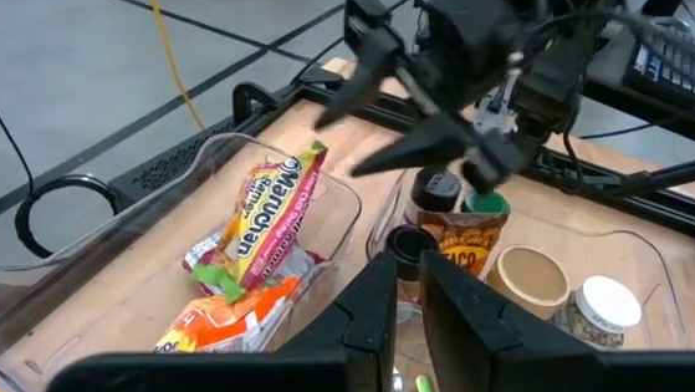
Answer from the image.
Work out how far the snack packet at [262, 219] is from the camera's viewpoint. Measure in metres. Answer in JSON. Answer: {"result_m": 0.316}
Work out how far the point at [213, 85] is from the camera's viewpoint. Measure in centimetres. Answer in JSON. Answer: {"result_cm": 227.0}
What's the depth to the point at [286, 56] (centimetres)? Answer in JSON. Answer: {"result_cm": 258.6}
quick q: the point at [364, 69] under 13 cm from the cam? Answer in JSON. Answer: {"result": false}
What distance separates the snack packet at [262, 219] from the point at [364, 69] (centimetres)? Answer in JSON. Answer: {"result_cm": 13.8}
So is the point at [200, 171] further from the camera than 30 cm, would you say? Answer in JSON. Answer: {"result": true}
